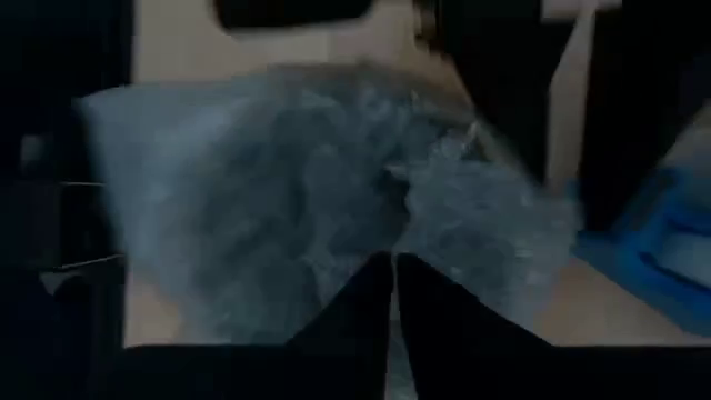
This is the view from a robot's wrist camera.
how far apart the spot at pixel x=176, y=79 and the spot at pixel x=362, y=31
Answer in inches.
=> 4.7 in.
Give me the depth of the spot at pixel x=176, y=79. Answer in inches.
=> 8.7 in.
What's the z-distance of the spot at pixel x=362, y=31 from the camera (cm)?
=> 22.3 cm.
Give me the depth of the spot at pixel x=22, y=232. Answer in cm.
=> 16.7 cm.
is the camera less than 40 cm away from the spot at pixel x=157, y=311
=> Yep.
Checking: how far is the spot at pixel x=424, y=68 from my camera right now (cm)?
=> 22.3 cm.
